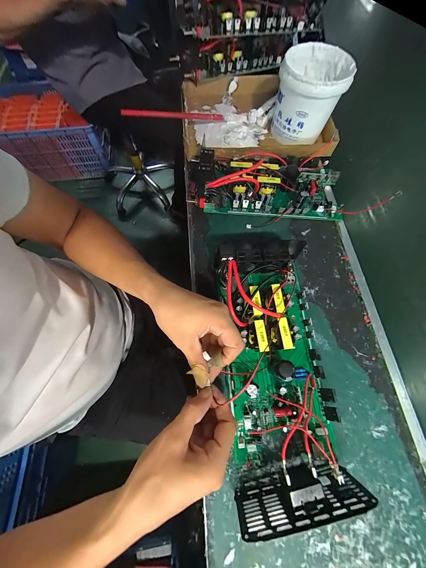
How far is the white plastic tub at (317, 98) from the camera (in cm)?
41.8
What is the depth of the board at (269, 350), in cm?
28.9
